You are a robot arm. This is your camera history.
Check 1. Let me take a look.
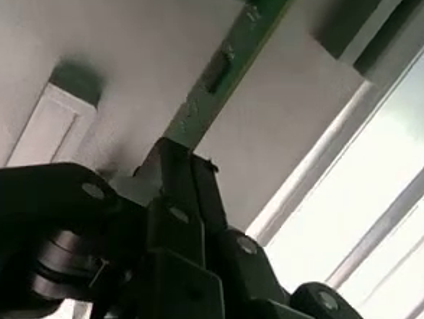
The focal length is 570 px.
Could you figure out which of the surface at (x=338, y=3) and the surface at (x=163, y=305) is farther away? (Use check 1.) the surface at (x=338, y=3)
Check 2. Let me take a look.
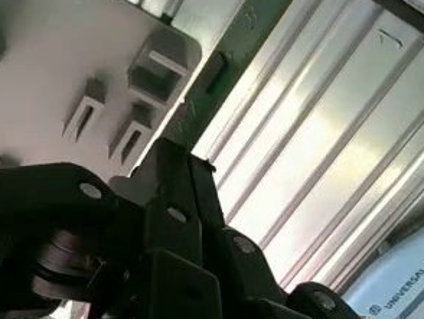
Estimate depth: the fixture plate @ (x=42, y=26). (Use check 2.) approx. 370 millimetres
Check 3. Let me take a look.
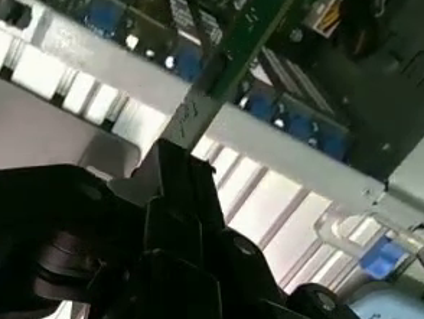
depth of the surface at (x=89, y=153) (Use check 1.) approx. 196 millimetres
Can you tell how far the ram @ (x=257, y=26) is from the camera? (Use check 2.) approx. 173 millimetres
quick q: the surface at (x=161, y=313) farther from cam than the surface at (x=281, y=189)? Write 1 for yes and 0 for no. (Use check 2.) 0
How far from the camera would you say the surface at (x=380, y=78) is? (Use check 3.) approx. 303 millimetres
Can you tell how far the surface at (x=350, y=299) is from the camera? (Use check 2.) approx. 468 millimetres
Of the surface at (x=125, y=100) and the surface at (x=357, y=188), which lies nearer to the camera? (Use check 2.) the surface at (x=125, y=100)
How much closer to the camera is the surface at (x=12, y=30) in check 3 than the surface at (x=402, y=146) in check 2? 240 millimetres
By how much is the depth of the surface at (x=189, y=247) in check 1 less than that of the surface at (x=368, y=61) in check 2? 301 millimetres
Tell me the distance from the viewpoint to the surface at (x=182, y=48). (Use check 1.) approx. 184 millimetres
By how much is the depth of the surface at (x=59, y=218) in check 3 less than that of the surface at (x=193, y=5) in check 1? 74 millimetres
